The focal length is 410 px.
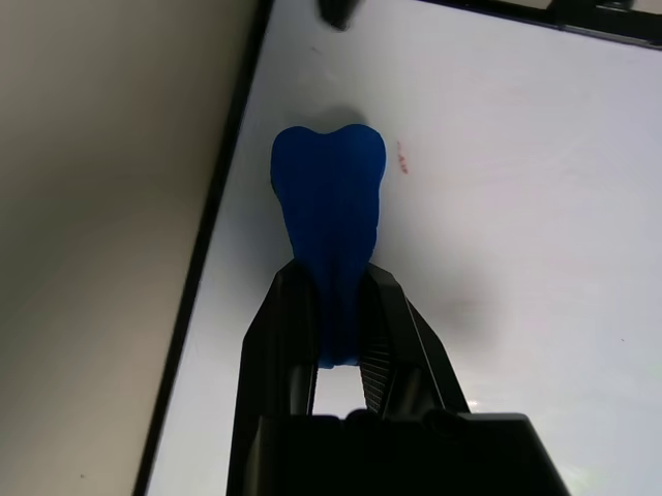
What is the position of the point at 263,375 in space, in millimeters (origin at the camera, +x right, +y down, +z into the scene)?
(-12, 24, 78)

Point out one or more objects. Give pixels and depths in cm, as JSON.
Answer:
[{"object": "eraser", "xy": [330, 211], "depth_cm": 12.3}]

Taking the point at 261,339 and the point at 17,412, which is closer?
the point at 261,339

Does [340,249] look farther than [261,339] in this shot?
Yes

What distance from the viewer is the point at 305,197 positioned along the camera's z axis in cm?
12.4

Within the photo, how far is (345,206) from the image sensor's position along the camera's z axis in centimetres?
12.3

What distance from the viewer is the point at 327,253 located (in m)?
0.122

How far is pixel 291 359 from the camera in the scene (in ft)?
0.271

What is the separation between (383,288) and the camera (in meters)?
0.110

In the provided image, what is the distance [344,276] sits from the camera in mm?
121

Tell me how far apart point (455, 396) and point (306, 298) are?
0.042 metres

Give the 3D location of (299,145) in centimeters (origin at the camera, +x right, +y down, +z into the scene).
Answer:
(-0.8, -3.1, 12.5)

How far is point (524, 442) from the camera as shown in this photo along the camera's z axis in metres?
0.060

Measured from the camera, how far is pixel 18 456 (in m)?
0.125

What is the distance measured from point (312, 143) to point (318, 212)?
2.1 cm

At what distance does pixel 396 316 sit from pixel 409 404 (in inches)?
0.84

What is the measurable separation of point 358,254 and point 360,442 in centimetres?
7.0
